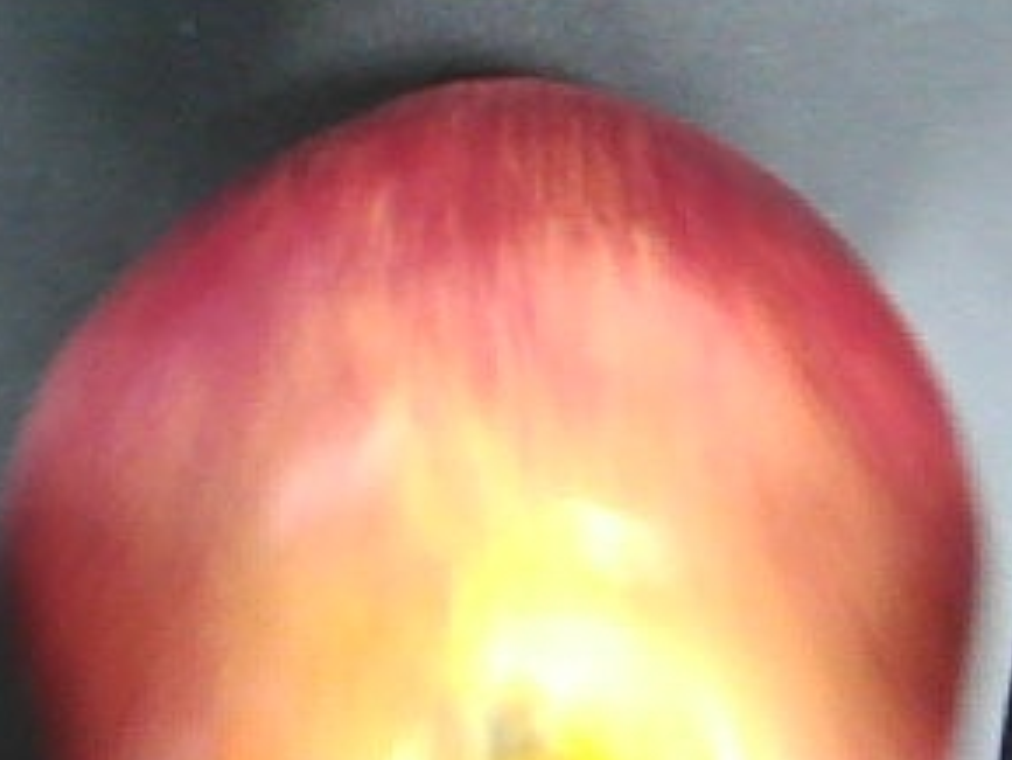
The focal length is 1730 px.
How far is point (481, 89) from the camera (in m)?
0.148
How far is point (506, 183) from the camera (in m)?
0.133
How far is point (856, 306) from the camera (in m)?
0.140
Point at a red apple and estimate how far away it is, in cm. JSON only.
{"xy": [491, 534], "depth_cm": 11.7}
